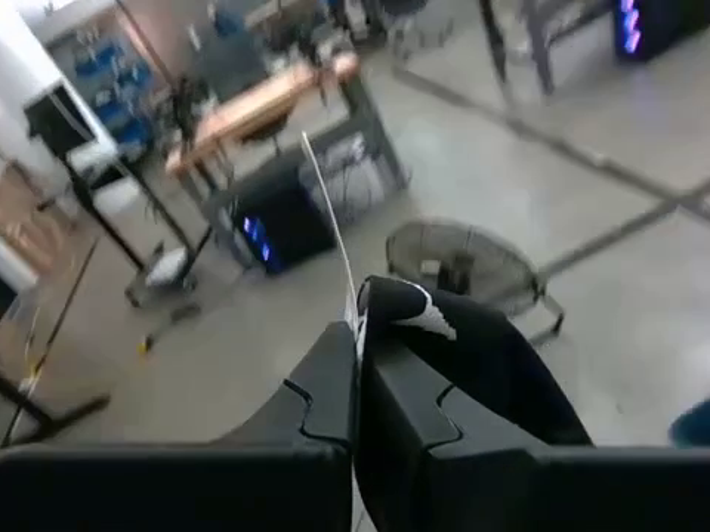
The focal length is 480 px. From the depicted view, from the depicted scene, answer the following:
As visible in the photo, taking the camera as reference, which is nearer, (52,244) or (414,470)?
(414,470)

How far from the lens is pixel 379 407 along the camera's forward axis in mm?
77

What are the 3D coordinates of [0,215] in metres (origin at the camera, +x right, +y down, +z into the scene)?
(-3.168, -0.458, 4.014)

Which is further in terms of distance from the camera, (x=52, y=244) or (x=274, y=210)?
(x=52, y=244)

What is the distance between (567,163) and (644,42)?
94.0cm

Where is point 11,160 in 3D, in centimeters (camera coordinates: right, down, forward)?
(-321.2, -99.0, 420.3)

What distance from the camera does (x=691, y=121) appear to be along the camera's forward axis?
2.32 metres

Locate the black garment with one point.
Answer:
(395,302)

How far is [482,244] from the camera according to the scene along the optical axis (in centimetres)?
167.9

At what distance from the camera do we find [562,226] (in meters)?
2.17

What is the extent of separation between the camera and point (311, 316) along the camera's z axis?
2478 millimetres

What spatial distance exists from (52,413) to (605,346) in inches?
111.36

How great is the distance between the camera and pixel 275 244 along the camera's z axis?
113.50 inches

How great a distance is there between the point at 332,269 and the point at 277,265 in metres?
0.43

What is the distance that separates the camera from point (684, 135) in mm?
2268

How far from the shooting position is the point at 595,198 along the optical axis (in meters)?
2.22

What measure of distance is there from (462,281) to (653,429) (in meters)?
0.70

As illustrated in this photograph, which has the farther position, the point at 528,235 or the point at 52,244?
the point at 52,244
